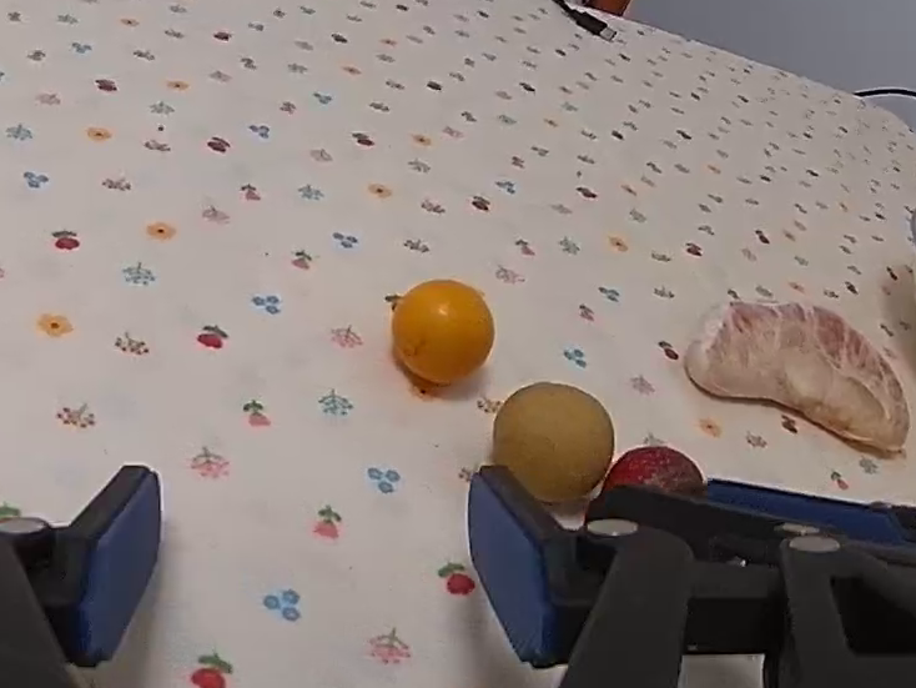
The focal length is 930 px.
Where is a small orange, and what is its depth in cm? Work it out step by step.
Location: (442, 325)
Edges: (443, 280), (443, 383)
Size in the image = 383 − 280 = 103 px
Physical size ≈ 2.5 cm
Depth = focal length × physical size / size in the image = 930 × 2.5 / 103 = 22.6 cm
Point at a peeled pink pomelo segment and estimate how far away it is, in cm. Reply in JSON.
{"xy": [803, 358], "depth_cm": 26.5}
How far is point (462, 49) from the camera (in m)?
0.425
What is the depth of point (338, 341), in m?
0.231
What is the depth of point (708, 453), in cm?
23.7
